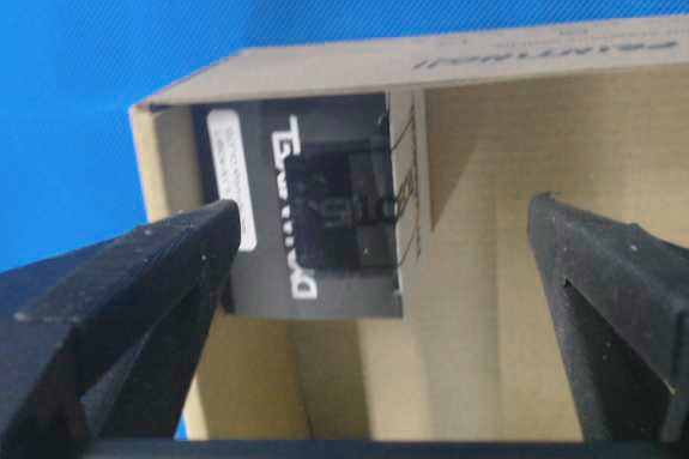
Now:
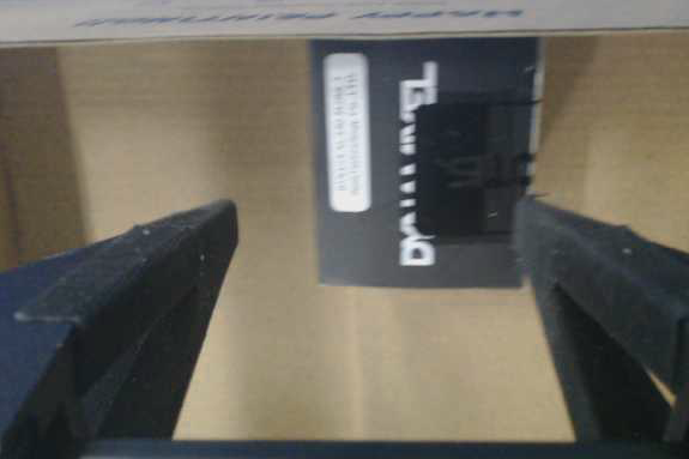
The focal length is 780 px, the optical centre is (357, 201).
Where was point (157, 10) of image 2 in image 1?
[463, 51]
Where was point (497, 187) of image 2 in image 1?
moved
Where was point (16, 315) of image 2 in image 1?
on the gripper
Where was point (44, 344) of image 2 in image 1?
on the gripper
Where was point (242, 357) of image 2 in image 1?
[492, 388]
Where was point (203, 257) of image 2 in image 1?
on the gripper
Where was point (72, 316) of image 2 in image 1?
on the gripper
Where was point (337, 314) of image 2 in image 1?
hidden
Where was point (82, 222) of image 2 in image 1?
hidden
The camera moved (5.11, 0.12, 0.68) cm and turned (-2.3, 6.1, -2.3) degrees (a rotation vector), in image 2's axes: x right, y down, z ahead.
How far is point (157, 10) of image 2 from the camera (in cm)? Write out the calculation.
Match in image 1: (463, 51)
Lens distortion: small
Without the rotation = (463, 51) rotated by (2.3, -6.1, 2.3) degrees = (386, 23)
Disparity in x = 386 - 157 = 229 px
Pixels from centre = 386 - 357 = 29 px
Depth = (focal length * move right - pixels from centre * move ahead) / disparity = (780 * 5.11 - 29 * 0.68) / 229 = (3985.8 - 19.72) / 229 = 3966.08 / 229 = 17.3 cm
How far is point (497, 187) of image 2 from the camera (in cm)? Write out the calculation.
Match in image 1: it moved, so can't triangulate
Depth by eye: about 16.0 cm
